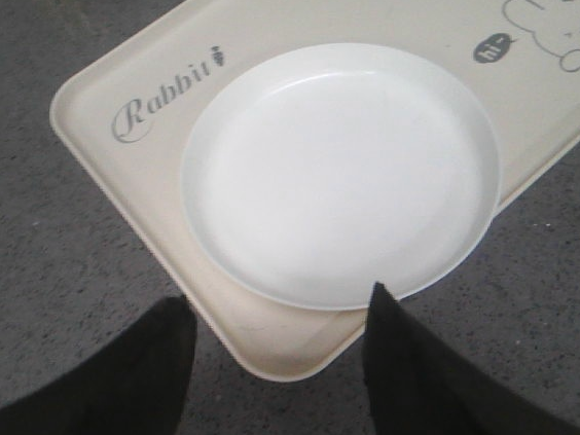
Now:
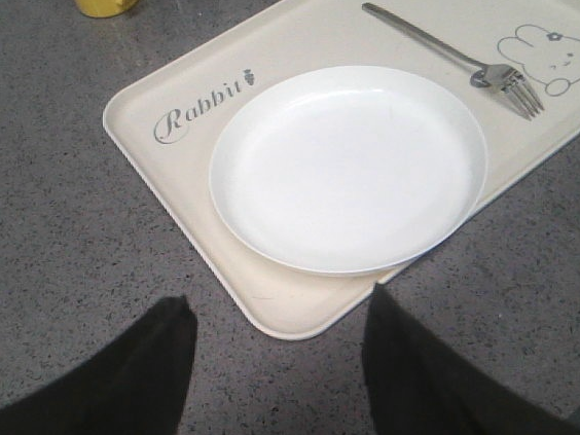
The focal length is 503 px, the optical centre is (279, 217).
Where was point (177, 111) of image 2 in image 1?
[137, 102]
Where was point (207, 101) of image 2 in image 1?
[171, 88]
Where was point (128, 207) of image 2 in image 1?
[90, 221]
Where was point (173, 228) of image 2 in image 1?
[143, 247]
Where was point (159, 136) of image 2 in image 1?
[119, 133]
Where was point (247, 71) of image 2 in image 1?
[215, 48]
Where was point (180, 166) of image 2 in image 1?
[147, 170]
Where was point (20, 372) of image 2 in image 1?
out of view
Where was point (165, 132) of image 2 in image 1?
[125, 128]
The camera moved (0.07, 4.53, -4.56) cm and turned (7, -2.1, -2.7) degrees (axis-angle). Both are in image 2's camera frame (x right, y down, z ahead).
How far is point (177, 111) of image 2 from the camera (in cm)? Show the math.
Same point in image 1: (137, 102)
Lens distortion: small
Corrected for the turn = (137, 102) rotated by (-7, 2.1, 2.7) degrees = (163, 160)
Shift in y = 160 - 111 = 49 px
Pixels from centre = 160 - 217 = -57 px
Depth = (focal length * move down - pixels from centre * move ahead) / shift = (503 * 4.53 - (-57) * (-4.56)) / 49 = (2278.59 - 259.92) / 49 = 2018.67 / 49 = 41.2 cm
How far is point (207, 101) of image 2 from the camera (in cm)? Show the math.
Same point in image 1: (171, 88)
Lens distortion: small
Corrected for the turn = (171, 88) rotated by (-7, 2.1, 2.7) degrees = (197, 148)
Shift in y = 148 - 101 = 47 px
Pixels from centre = 148 - 217 = -69 px
Depth = (focal length * move down - pixels from centre * move ahead) / shift = (503 * 4.53 - (-69) * (-4.56)) / 47 = (2278.59 - 314.64) / 47 = 1963.95 / 47 = 41.8 cm
